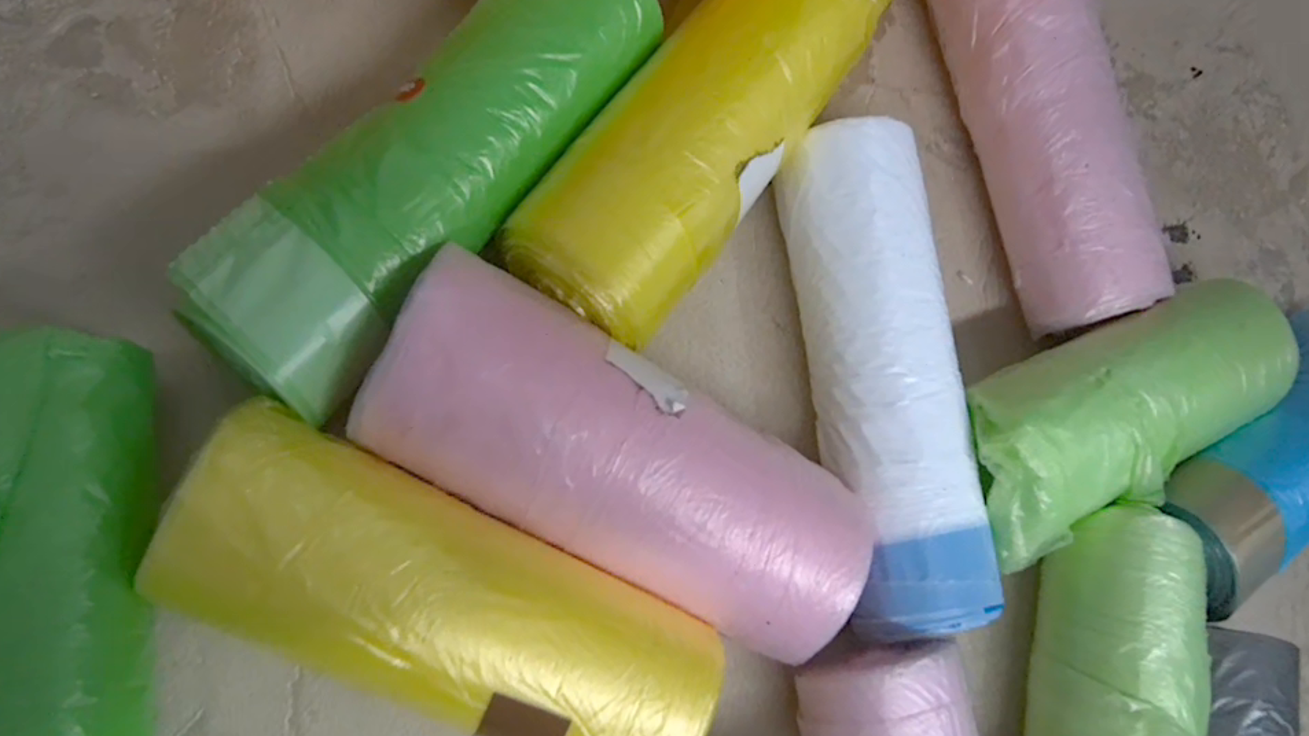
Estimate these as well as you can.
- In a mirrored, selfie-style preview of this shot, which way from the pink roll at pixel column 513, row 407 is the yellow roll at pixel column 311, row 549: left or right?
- Right.
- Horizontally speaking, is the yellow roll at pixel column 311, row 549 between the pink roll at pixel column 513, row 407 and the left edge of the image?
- Yes.
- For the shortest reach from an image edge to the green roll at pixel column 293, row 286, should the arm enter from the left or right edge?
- Left.
